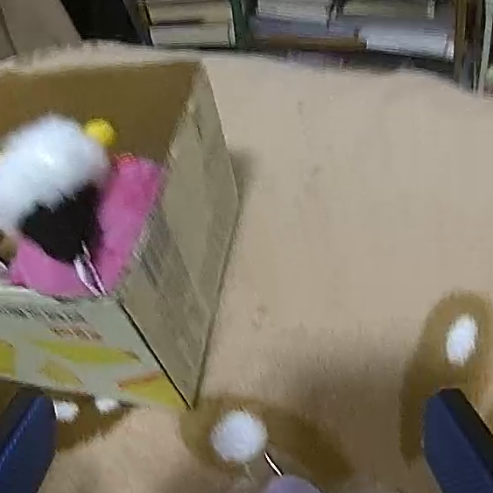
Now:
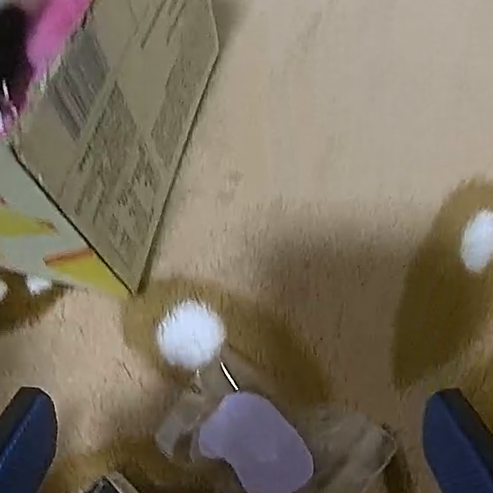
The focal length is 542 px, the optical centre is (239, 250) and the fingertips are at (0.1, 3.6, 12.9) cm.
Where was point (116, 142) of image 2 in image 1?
[177, 290]
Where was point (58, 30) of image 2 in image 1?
[128, 204]
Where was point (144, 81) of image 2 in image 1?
[192, 241]
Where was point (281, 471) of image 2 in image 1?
out of view
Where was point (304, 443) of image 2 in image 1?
out of view
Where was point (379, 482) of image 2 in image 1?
out of view
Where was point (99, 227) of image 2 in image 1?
[170, 356]
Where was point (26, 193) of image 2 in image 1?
[122, 333]
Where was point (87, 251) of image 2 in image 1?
[158, 376]
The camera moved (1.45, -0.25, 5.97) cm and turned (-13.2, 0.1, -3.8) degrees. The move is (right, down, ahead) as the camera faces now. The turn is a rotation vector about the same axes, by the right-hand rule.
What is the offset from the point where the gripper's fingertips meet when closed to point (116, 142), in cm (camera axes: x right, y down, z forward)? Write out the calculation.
In image 1: (177, 290)
Lens distortion: too large to triangulate
Depth by eye ≈ 17.5 cm
Right of the camera ≈ -4.1 cm
Down from the camera ≈ -3.6 cm
From the fingertips = (right, down, depth) − fingertips = (-4.1, -3.6, 17.5) − (0.1, 3.6, 12.9) = (-4.2, -7.2, 4.6) cm
Would the fingertips close on that exact spot? no
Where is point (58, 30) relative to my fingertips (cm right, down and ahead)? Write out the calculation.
In image 1: (128, 204)
Lens distortion: too large to triangulate
Depth by eye ≈ 17.1 cm
Right of the camera ≈ -6.4 cm
Down from the camera ≈ -7.7 cm
From the fingertips = (right, down, depth) − fingertips = (-6.4, -7.7, 17.1) − (0.1, 3.6, 12.9) = (-6.5, -11.3, 4.2) cm
Would the fingertips close on that exact spot? no
